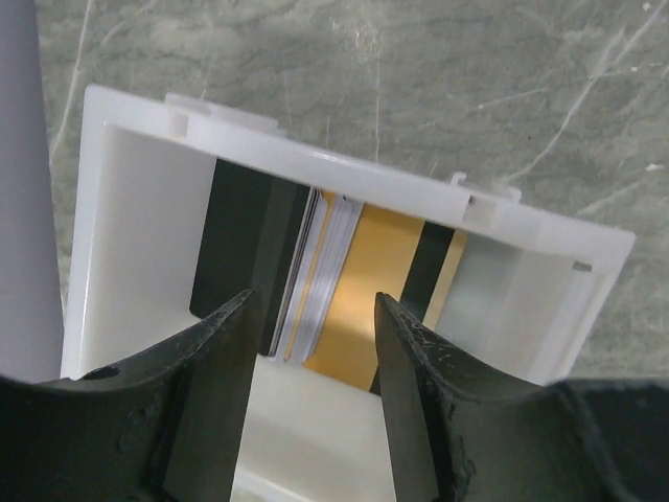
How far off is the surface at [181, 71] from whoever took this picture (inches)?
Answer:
7.9 inches
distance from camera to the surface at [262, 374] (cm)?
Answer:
19.0 centimeters
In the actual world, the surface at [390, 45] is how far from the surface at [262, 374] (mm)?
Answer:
157 millimeters
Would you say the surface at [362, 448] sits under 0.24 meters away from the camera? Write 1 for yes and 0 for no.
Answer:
1
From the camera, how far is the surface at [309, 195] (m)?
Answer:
0.179 meters
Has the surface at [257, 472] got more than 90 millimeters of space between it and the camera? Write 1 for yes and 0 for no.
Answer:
1
